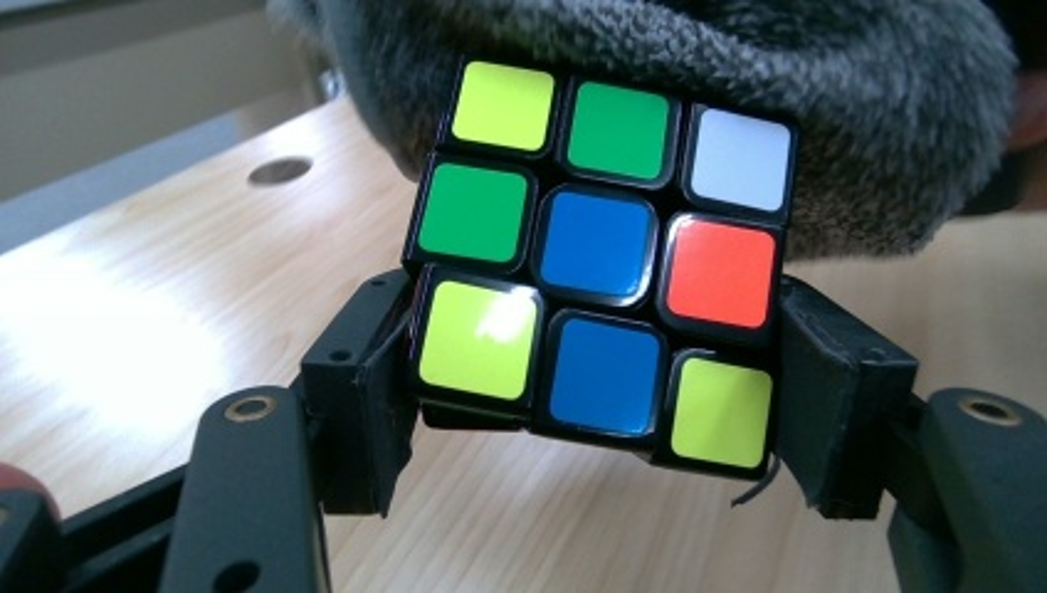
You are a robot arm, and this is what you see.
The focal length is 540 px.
Prompt: From what you can see on screen, is the grey cloth @ 885,70 up or down from the colour puzzle cube @ 601,216?
Response: up

Prompt: In comparison with the colour puzzle cube @ 601,216, is the grey cloth @ 885,70 positioned left or right in the photo?
Response: right

Prompt: Is the colour puzzle cube @ 601,216 thinner than 3cm across? (Y/N)
Response: N

